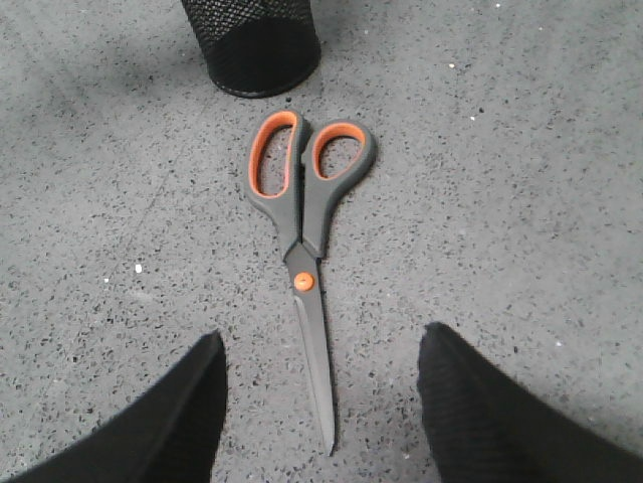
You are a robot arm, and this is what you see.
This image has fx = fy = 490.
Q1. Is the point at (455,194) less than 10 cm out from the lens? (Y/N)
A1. N.

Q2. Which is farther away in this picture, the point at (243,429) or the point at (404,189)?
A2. point at (404,189)

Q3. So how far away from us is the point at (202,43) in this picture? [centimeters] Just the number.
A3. 33.9

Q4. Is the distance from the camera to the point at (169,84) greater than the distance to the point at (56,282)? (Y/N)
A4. Y.

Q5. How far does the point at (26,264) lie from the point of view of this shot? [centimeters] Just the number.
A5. 29.5

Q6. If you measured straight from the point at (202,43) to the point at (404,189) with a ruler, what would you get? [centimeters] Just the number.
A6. 17.2

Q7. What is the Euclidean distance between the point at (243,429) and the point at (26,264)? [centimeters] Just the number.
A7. 16.8

